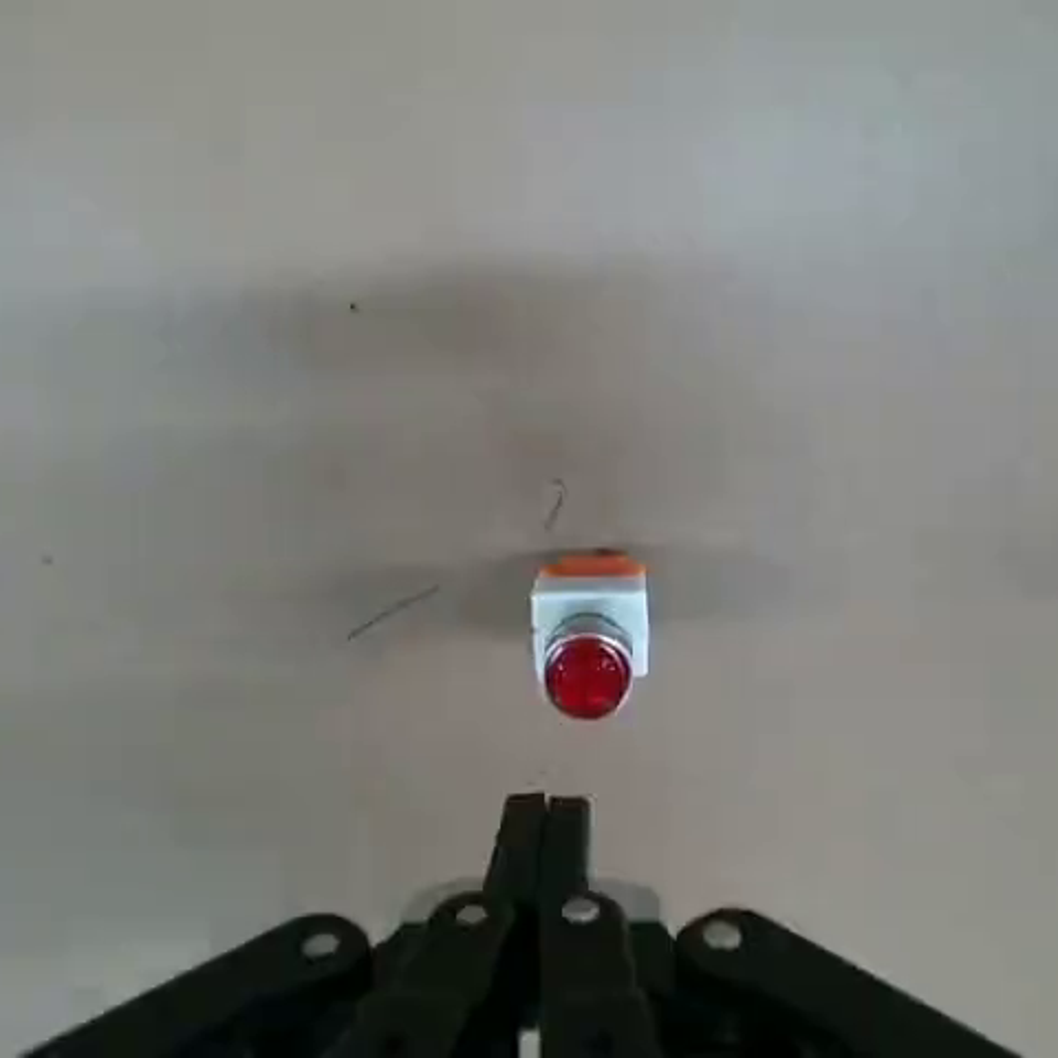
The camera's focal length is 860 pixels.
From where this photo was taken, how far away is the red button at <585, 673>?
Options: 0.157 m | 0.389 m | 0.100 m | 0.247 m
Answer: 0.247 m
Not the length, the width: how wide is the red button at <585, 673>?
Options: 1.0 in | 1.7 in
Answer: 1.0 in
